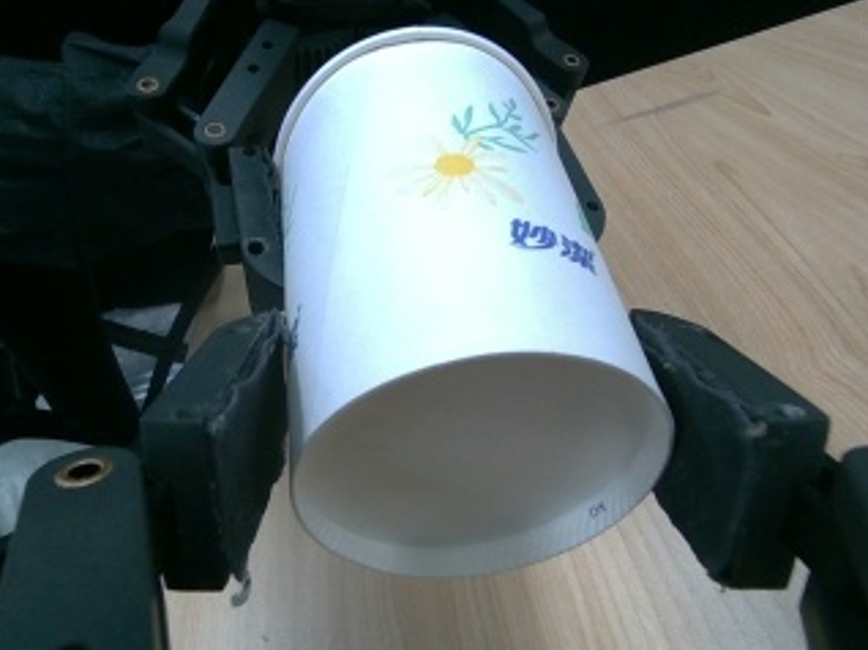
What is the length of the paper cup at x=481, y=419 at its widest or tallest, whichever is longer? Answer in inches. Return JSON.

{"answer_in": 3.8}

